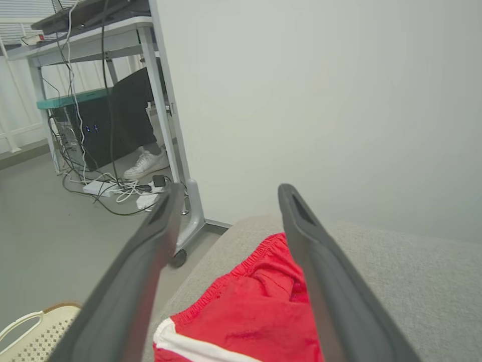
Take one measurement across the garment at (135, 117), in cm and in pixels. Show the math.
Physical size ~ 45.1 cm
Endpoints: (127, 76), (141, 145)
Apparent size = sqrt((141 - 127)**2 + (145 - 76)**2) = 70 px
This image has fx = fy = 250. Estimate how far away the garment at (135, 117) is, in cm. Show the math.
Depth = focal length * physical size / apparent size = 250 * 45.1 / 70 = 161.1 cm
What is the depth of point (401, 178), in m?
0.568
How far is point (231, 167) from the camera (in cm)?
78.6
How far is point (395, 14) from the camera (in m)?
0.448
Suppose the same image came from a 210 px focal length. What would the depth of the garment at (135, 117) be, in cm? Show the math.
Depth = focal length * physical size / apparent size = 210 * 45.1 / 70 = 135.3 cm
